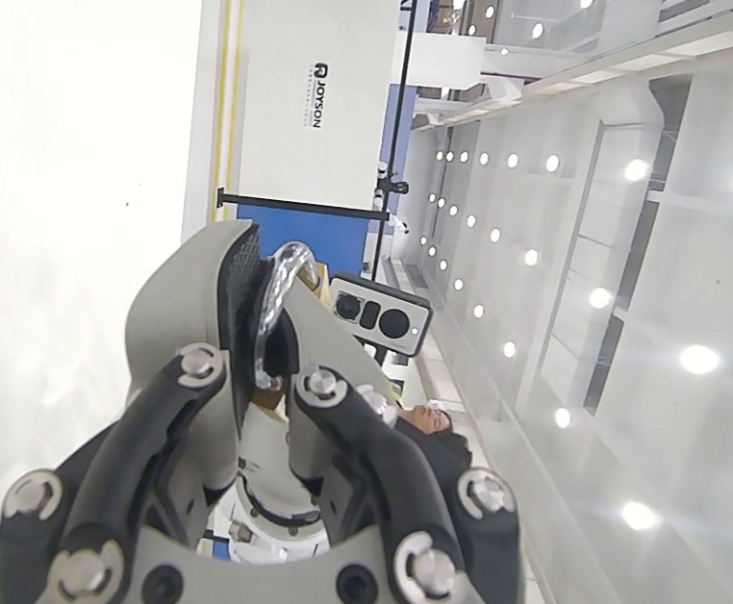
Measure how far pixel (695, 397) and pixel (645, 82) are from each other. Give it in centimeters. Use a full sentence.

The vector from pixel (695, 397) to pixel (645, 82) has a length of 309 cm.

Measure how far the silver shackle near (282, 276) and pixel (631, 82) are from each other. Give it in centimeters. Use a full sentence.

The vector from the silver shackle near (282, 276) to pixel (631, 82) has a length of 624 cm.

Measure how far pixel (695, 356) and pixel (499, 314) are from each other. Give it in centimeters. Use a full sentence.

The vector from pixel (695, 356) to pixel (499, 314) has a length of 283 cm.

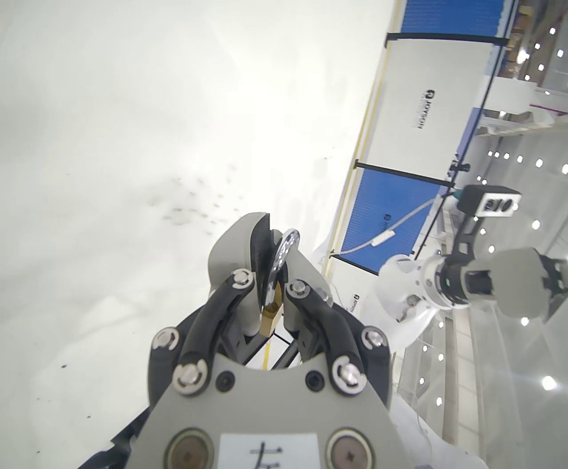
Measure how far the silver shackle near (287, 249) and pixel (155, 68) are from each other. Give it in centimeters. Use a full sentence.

The vector from the silver shackle near (287, 249) to pixel (155, 68) has a length of 13 cm.

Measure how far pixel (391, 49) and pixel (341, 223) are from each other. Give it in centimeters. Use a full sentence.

The vector from pixel (391, 49) to pixel (341, 223) has a length of 204 cm.

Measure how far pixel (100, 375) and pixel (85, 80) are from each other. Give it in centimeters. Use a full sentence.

The vector from pixel (100, 375) to pixel (85, 80) has a length of 22 cm.

